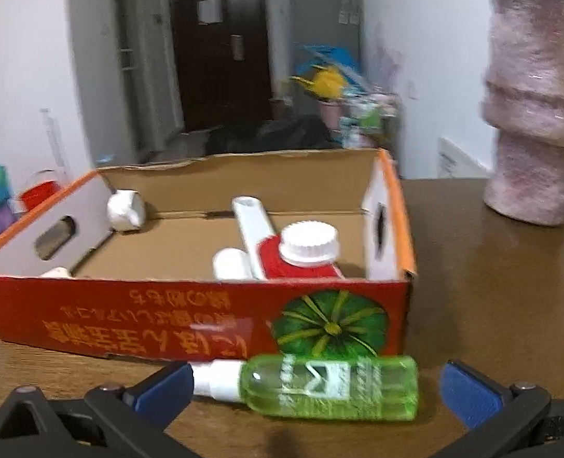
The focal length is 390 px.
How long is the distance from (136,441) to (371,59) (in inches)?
102.49

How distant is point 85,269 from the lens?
356 millimetres

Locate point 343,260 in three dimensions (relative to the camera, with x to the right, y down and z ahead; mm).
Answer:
(52, 26, 324)

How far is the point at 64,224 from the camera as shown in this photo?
0.370 metres

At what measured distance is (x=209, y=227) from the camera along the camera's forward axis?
0.404 m

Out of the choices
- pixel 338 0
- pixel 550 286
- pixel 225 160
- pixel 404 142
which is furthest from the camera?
pixel 338 0

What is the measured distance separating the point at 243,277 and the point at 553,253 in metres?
0.283

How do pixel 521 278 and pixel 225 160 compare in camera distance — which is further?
pixel 225 160

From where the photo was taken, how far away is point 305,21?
8.316ft

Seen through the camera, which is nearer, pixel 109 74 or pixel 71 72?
pixel 71 72

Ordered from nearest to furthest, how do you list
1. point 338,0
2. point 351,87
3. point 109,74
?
point 351,87 < point 338,0 < point 109,74

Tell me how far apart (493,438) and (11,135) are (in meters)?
3.182

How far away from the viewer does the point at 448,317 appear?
0.244 meters

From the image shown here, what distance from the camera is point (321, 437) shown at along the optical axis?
0.175 meters

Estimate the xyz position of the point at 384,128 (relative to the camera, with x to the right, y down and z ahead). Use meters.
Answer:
(0.500, -0.505, 1.845)

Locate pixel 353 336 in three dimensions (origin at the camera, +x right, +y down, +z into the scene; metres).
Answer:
(0.036, 0.055, 0.191)

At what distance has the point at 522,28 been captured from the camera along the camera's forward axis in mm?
275

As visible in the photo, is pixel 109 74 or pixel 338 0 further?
pixel 109 74

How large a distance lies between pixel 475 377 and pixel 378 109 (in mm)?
1793

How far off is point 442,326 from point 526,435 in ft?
0.596

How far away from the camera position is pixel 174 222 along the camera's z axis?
0.430m

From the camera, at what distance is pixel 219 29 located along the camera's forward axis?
13.367 ft

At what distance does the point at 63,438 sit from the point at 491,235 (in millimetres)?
373
